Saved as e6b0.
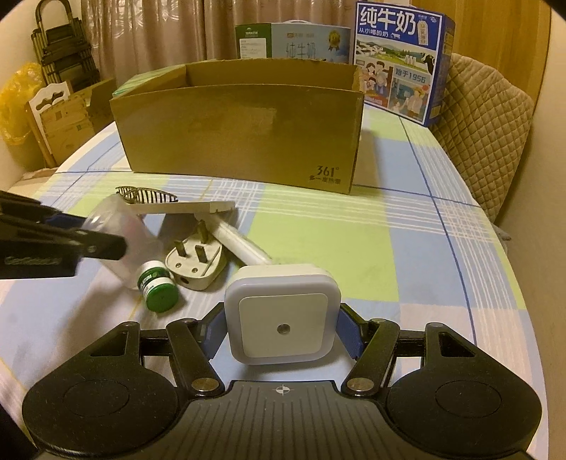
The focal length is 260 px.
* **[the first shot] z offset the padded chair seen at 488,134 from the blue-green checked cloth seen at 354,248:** 28 cm
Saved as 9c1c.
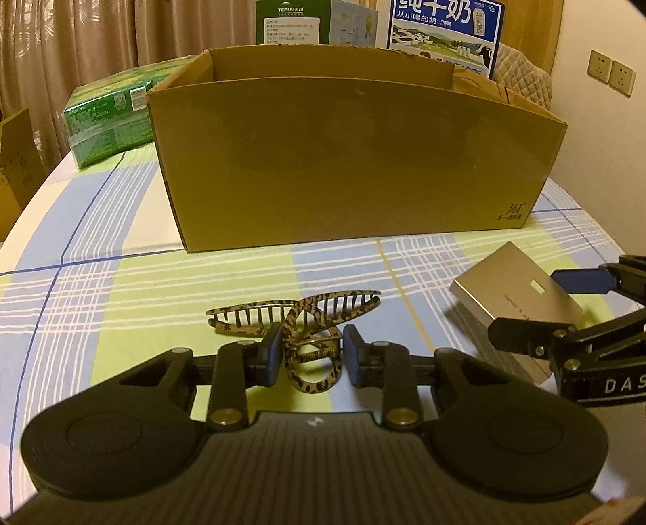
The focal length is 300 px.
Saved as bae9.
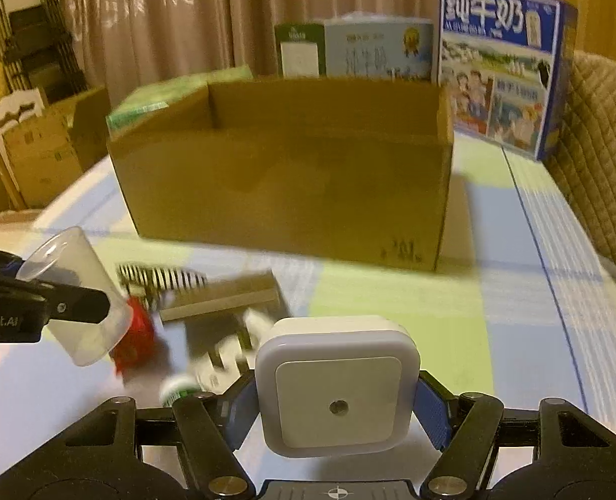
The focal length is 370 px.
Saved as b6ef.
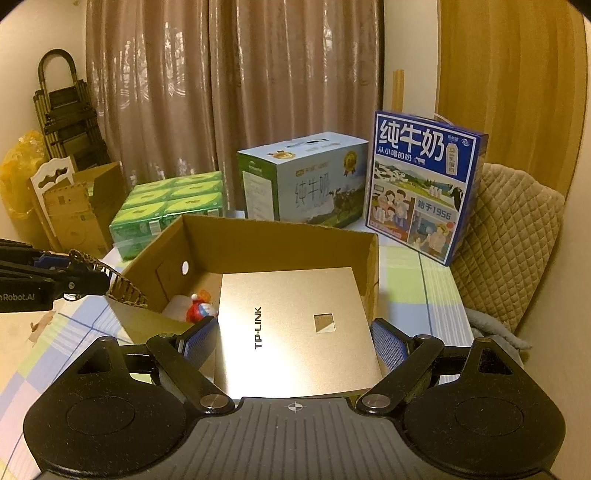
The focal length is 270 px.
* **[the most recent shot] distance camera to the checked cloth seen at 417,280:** 49 cm
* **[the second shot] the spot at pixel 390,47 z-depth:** 49 cm
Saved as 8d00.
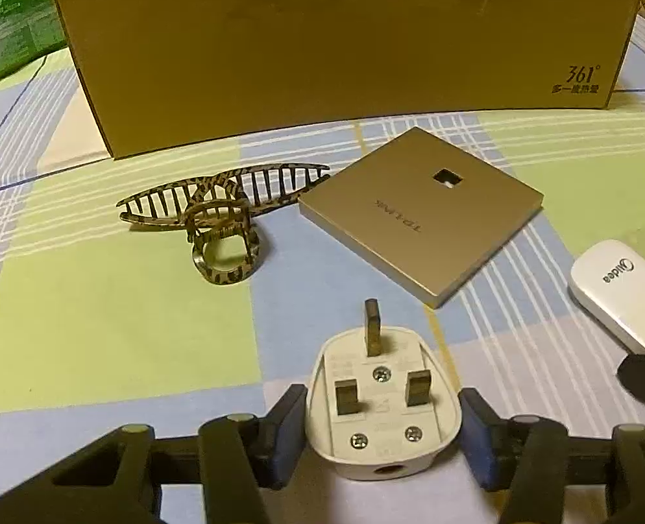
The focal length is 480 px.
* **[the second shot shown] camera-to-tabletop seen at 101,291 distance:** 19 cm
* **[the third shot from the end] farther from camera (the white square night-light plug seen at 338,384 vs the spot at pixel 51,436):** the spot at pixel 51,436
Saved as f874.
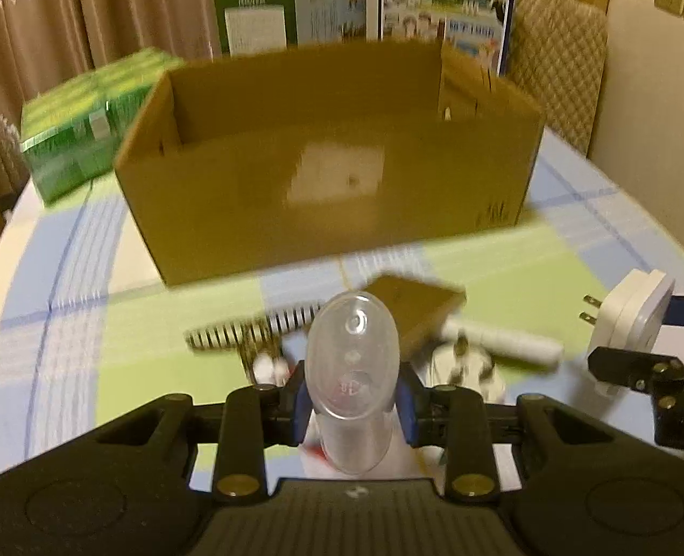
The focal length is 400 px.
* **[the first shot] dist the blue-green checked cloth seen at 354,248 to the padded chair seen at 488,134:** 67 cm
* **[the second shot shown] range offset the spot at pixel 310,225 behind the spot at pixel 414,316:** 3 cm
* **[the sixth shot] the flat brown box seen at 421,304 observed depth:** 26 cm
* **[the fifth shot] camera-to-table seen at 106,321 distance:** 20 cm
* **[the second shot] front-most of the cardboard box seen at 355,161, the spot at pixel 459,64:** the cardboard box seen at 355,161
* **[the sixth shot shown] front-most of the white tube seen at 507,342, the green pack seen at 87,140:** the white tube
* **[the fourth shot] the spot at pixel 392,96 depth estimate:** 84 cm
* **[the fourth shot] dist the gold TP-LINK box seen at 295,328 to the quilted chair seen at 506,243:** 70 cm
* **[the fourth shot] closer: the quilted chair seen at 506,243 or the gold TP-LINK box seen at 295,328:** the gold TP-LINK box
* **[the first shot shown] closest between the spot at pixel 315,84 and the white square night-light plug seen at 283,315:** the white square night-light plug seen at 283,315
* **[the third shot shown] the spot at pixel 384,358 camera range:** 12 cm
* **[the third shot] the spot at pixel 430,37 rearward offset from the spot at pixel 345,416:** 47 cm
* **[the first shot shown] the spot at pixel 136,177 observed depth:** 35 cm
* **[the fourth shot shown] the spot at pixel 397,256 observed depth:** 56 cm
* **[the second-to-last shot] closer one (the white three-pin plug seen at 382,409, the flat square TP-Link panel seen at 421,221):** the white three-pin plug
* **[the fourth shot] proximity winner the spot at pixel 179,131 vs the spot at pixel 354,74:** the spot at pixel 354,74
